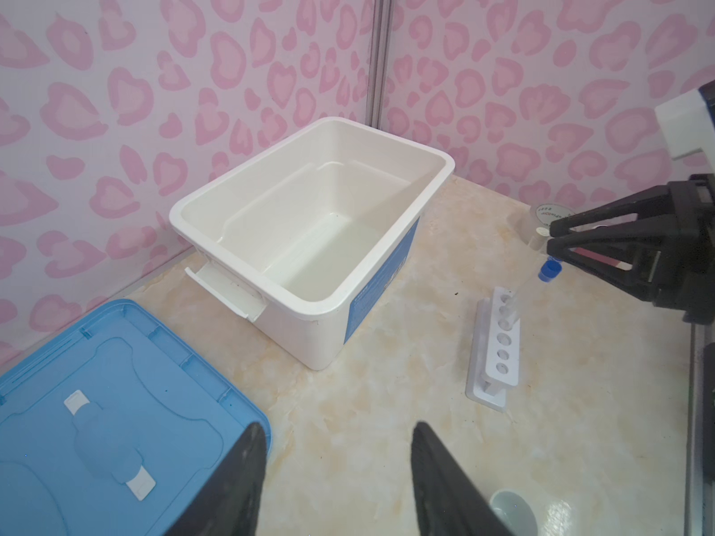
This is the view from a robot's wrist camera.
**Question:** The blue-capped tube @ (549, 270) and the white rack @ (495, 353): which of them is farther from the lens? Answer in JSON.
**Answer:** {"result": "white rack"}

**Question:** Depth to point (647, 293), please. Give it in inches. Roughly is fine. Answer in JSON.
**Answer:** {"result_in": 10}

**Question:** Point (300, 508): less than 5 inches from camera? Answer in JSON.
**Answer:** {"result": false}

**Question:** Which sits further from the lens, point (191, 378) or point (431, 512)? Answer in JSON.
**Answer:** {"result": "point (191, 378)"}

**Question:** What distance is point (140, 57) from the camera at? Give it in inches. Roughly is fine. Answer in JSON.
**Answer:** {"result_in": 15}

